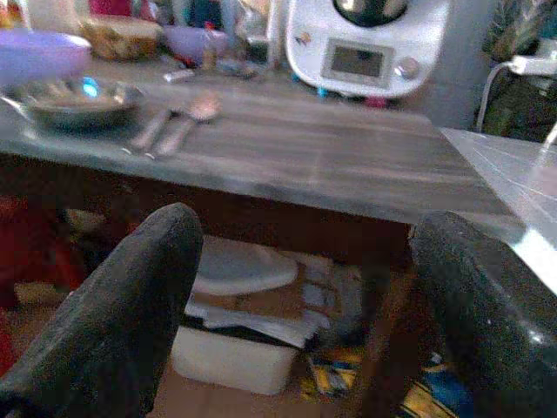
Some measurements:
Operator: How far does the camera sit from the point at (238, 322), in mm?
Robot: 798 mm
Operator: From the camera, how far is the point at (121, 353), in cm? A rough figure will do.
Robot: 6 cm
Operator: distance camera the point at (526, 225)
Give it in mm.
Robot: 327 mm
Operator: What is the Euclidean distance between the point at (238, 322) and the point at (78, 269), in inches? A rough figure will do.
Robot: 18 in
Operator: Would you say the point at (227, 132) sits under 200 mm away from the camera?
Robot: No
